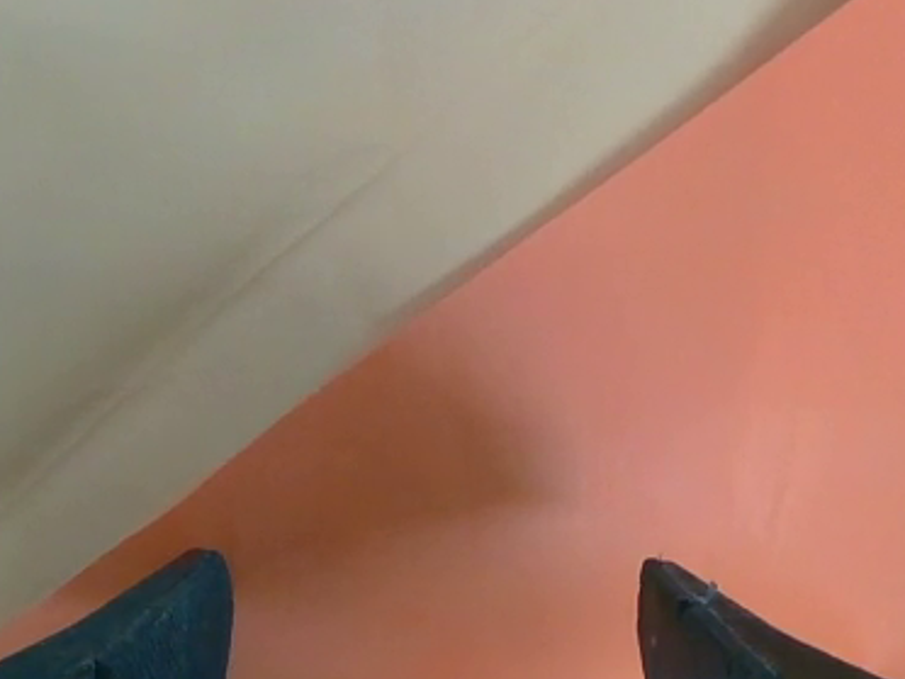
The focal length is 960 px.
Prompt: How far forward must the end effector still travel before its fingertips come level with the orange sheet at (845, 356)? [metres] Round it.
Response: Looks like 0.06 m.

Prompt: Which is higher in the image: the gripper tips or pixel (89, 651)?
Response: In the image, the gripper tips appear higher than pixel (89, 651).

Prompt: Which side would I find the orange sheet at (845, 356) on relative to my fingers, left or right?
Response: Looks like right.

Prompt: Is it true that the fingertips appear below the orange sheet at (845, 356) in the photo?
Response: Yes.

